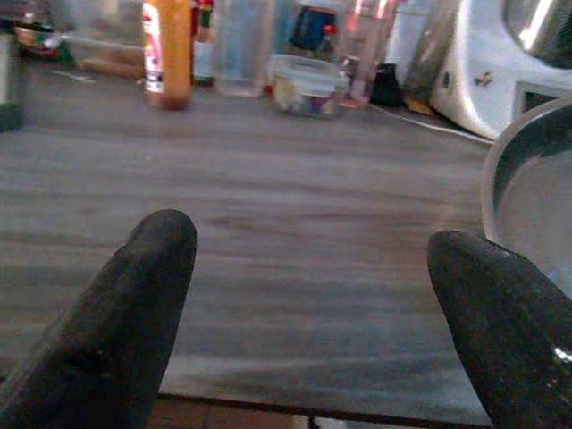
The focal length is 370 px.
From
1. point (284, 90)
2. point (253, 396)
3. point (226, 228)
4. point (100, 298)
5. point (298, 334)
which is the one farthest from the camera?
point (284, 90)

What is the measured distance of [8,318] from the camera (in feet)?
0.52

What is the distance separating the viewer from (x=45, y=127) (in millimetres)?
333

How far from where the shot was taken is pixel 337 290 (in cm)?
20.9

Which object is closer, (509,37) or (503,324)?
(503,324)

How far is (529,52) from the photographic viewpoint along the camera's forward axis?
531 mm

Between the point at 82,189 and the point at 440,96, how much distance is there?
0.55 meters

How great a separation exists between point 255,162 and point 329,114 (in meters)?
0.20

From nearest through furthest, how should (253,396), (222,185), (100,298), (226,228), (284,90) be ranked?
1. (100,298)
2. (253,396)
3. (226,228)
4. (222,185)
5. (284,90)

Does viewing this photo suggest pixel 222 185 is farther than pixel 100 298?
Yes

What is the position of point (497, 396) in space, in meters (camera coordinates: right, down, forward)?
(0.039, 0.035, 0.069)

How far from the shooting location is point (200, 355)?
0.525 ft

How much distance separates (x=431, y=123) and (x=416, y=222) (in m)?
0.34

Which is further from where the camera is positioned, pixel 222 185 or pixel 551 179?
pixel 222 185

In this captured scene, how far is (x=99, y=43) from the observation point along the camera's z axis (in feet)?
1.64

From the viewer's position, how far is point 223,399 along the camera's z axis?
0.496ft

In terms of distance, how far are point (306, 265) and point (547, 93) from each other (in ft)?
1.65

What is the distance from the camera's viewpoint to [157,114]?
1.350ft

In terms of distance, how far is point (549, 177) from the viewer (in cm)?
18.5

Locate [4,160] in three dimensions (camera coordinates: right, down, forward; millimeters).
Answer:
(-216, -40, 272)

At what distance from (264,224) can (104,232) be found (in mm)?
102

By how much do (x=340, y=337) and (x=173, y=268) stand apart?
0.12m

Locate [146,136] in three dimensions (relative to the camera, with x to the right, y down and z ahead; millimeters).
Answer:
(-141, -75, 354)
